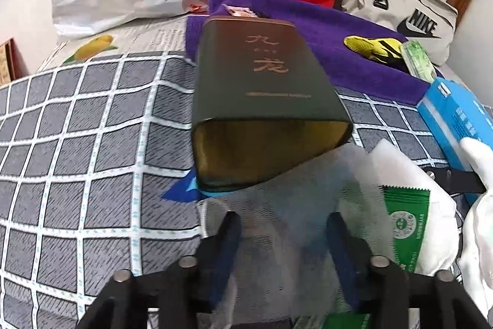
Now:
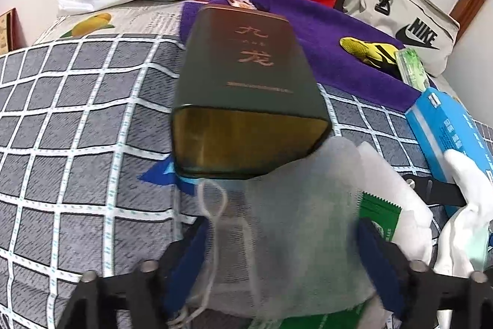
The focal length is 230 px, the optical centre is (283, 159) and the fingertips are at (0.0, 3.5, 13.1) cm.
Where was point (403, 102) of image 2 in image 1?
[413, 95]
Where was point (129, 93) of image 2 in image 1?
[142, 112]
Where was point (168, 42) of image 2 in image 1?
[175, 57]
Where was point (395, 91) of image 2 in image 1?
[405, 84]
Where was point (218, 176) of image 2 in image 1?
[242, 187]
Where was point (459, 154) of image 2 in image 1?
[474, 141]
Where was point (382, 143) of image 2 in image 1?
[398, 139]
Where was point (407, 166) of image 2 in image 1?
[424, 159]
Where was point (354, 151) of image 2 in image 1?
[372, 149]
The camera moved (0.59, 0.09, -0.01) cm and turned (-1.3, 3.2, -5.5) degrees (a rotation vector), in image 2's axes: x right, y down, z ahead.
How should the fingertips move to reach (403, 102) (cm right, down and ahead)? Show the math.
Same point in image 1: (413, 95)
Lens distortion: too large to triangulate
Estimated depth ~ 25.0 cm
Right of the camera ~ 14.8 cm
Down from the camera ~ -7.0 cm
Offset = (right, down, depth) - fingertips = (14.8, -7.0, 25.0) - (0.0, 3.5, 13.1) = (14.8, -10.5, 11.9) cm
Between the fingers? no
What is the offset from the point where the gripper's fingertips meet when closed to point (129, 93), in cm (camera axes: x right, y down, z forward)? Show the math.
Same point in image 1: (142, 112)
Lens distortion: too large to triangulate
Estimated depth ~ 13.6 cm
Right of the camera ~ -11.3 cm
Down from the camera ~ -4.9 cm
Offset = (right, down, depth) - fingertips = (-11.3, -4.9, 13.6) - (0.0, 3.5, 13.1) = (-11.3, -8.4, 0.5) cm
Between the fingers? no
